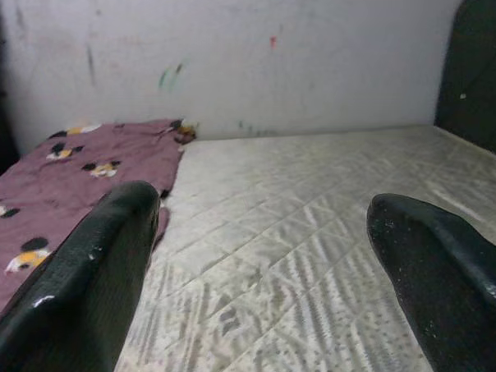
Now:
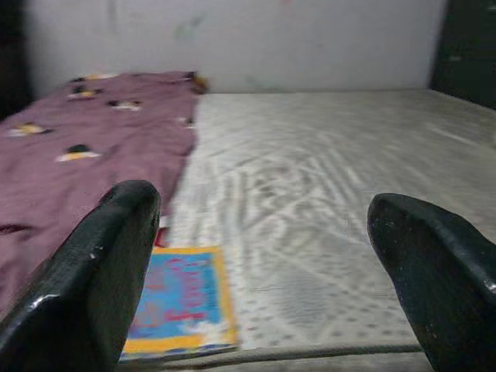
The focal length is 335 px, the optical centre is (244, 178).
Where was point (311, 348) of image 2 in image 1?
out of view
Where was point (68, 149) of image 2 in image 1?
[24, 246]
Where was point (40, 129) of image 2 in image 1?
[4, 209]
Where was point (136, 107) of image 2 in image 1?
[113, 170]
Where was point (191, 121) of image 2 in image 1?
[167, 190]
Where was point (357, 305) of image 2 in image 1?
out of view
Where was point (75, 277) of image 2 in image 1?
on the gripper
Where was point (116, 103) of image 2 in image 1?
[92, 166]
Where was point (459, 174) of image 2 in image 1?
hidden
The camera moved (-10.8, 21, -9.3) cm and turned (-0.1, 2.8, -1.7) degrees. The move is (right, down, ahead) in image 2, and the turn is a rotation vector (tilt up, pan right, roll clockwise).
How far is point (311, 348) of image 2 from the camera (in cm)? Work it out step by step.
Match in image 1: out of view, so can't triangulate
Estimated depth ≈ 34.5 cm
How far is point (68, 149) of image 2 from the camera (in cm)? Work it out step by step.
Match in image 1: (24, 246)
Lens distortion: small
Corrected for the turn = (24, 246) rotated by (0.1, -2.8, 1.7) degrees = (-2, 241)
Shift in y = 241 - 149 = 92 px
Pixels from centre = 241 - 178 = 63 px
Depth = (focal length · move down - pixels from centre · move ahead) / shift = (335 · 21 - 63 · (-9.3)) / 92 = (7035 - (-585.9)) / 92 = 7620.9 / 92 = 82.8 cm
